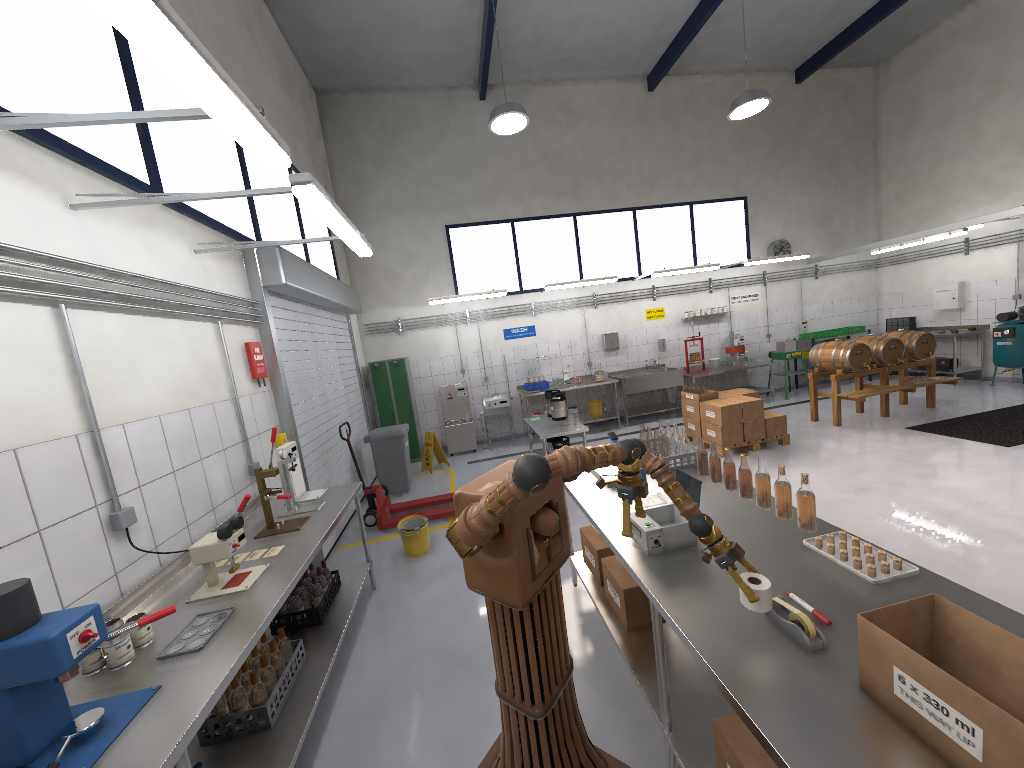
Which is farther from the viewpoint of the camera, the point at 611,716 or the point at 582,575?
the point at 582,575

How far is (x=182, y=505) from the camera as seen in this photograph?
6.688 ft

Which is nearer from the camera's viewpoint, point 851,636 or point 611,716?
point 851,636

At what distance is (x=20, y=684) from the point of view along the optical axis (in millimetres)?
961

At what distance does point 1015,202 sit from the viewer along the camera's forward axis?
231.44 inches

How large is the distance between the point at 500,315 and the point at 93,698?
613.3cm

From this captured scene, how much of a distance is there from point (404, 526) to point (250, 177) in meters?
3.49

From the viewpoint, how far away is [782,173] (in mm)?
7325

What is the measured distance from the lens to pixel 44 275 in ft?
5.00

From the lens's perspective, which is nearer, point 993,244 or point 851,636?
point 851,636

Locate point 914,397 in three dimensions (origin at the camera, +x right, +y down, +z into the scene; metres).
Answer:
(6.615, 0.222, 6.103)

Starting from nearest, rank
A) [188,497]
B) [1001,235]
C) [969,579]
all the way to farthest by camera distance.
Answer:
[188,497] < [969,579] < [1001,235]

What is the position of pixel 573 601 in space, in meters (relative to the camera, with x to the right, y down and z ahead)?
(0.427, 1.511, 2.581)

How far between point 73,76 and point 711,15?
7062mm

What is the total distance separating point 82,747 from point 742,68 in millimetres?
10540

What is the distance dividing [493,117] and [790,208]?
21.871ft

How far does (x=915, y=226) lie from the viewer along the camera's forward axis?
7154 millimetres

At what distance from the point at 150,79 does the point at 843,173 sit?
10633 millimetres

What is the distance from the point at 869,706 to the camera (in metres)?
0.86

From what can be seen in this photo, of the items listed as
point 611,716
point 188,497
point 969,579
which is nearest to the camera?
point 611,716

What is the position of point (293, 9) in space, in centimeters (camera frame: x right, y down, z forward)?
(-268.2, -459.7, 455.8)

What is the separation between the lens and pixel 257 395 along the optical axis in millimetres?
2945

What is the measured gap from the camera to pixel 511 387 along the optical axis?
6.93 metres
